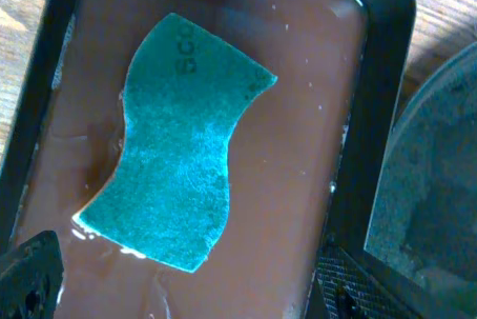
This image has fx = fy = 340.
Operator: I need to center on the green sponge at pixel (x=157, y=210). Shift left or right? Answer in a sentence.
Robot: Measured against the claw, the green sponge at pixel (x=157, y=210) lies left.
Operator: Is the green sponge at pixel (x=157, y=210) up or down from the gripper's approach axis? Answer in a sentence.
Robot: For pointing at the green sponge at pixel (x=157, y=210), the required vertical shift in the gripper's own frame is down.
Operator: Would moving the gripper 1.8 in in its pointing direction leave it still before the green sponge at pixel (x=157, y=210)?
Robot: Yes
